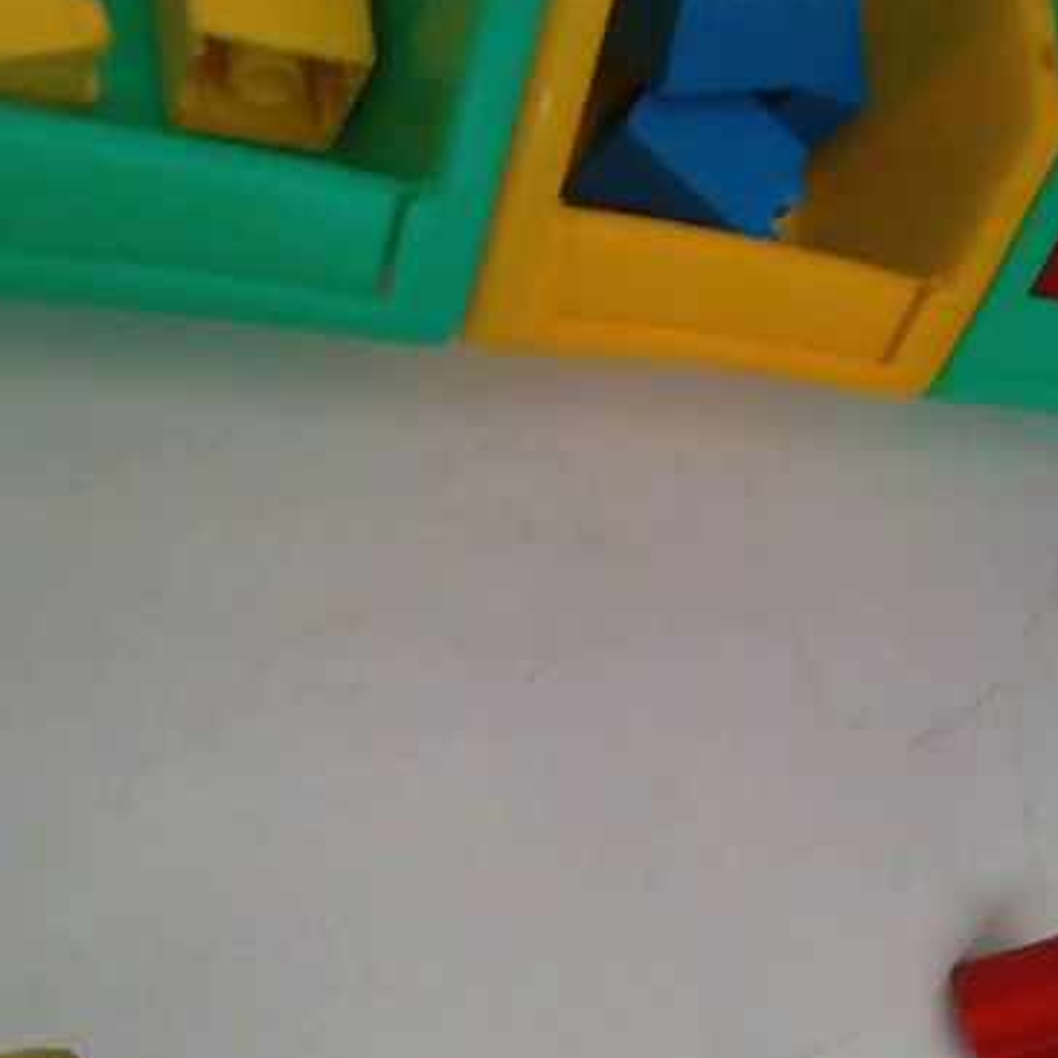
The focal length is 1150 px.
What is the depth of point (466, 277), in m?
0.205
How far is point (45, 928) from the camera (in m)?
0.194
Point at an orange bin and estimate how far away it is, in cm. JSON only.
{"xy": [873, 277], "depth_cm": 24.9}
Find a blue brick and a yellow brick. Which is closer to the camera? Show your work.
Blue brick: pixel (713, 161), depth ≈ 24.5 cm
Yellow brick: pixel (265, 65), depth ≈ 20.5 cm
Depths: 20.5 < 24.5
Closer: yellow brick
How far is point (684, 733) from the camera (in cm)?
26.6
